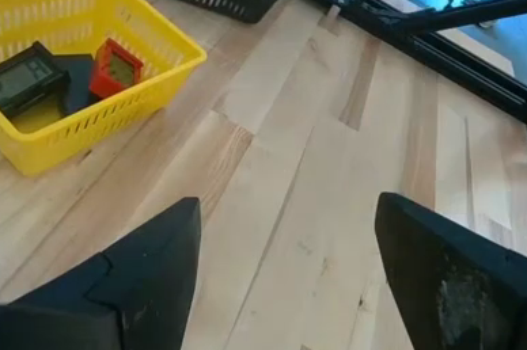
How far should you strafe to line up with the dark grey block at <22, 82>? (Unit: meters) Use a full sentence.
For the fingers to line up with the dark grey block at <22, 82>, the hand should shift 0.162 meters to the left.
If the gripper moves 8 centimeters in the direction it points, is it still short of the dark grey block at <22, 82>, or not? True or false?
true
